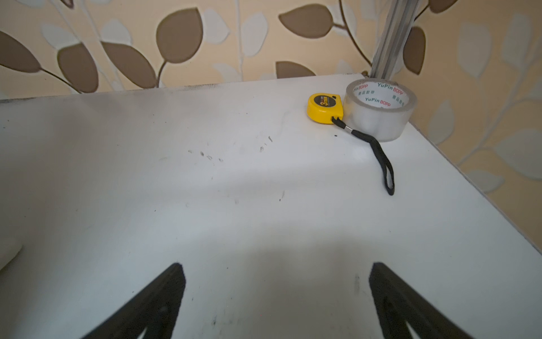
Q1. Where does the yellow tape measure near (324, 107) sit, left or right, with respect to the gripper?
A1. Right.

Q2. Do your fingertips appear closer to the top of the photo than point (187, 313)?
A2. Yes.

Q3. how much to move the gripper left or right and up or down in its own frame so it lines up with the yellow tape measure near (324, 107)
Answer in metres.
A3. 0.072 metres to the right, then 0.033 metres up.

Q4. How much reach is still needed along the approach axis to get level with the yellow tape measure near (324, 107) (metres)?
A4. ~0.231 metres.

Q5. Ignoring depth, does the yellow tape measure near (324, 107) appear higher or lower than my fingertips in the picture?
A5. Higher.

